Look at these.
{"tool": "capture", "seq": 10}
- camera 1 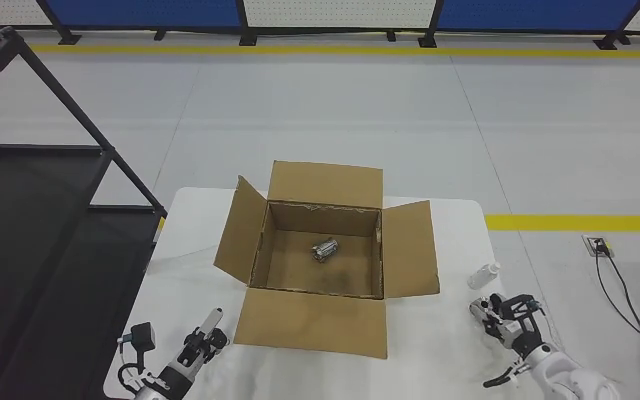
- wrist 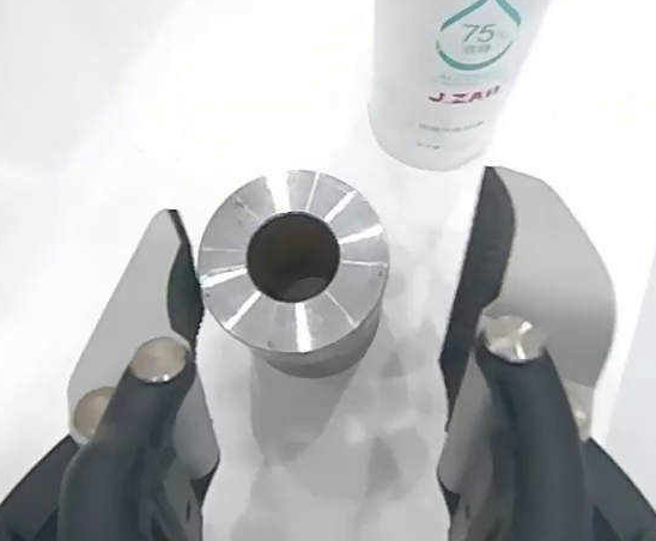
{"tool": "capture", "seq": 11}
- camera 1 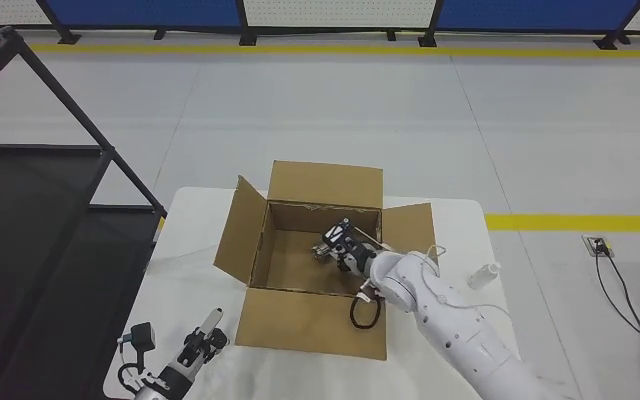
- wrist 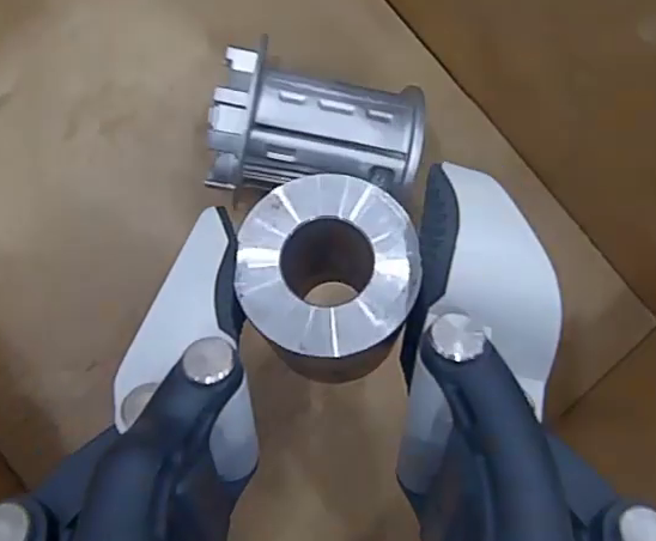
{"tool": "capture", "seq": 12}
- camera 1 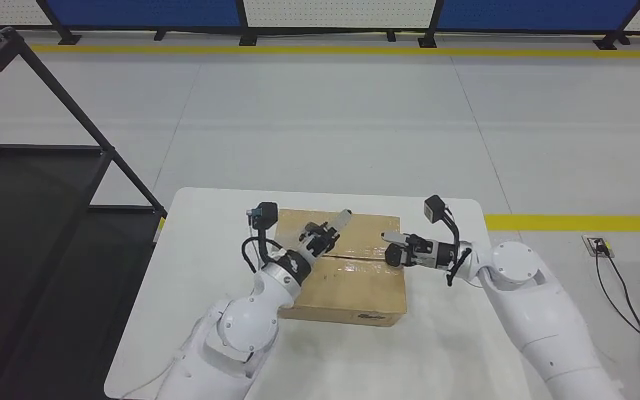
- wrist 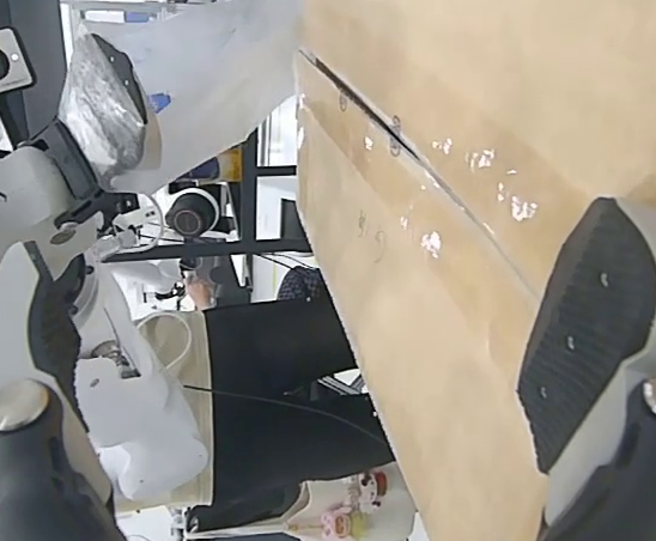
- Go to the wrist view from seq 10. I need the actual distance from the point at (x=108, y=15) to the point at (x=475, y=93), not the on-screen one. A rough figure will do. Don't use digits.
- Thirteen centimetres.
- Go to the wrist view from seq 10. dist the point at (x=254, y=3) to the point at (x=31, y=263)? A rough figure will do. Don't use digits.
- Eleven centimetres.
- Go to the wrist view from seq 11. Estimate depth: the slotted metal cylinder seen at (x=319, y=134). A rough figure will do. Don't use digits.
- Seventeen centimetres.
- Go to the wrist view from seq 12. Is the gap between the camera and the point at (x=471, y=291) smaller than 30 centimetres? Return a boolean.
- True
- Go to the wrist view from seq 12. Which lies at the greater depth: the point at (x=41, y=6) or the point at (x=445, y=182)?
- The point at (x=41, y=6).
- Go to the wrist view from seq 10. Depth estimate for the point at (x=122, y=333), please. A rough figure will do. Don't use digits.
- Nine centimetres.
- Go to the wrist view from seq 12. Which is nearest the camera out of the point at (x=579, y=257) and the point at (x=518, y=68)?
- The point at (x=579, y=257).
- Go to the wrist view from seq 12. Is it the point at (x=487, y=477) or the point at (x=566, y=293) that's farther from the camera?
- The point at (x=487, y=477).
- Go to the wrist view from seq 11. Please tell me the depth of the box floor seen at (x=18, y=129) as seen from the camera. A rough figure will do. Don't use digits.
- Twenty-one centimetres.
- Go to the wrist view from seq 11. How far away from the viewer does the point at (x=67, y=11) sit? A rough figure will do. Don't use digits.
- Twenty-two centimetres.
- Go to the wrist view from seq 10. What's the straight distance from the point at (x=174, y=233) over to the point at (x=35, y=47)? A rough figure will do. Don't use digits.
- Thirteen centimetres.
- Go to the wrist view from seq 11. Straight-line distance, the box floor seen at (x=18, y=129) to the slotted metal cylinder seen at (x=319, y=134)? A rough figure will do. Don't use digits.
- Twelve centimetres.
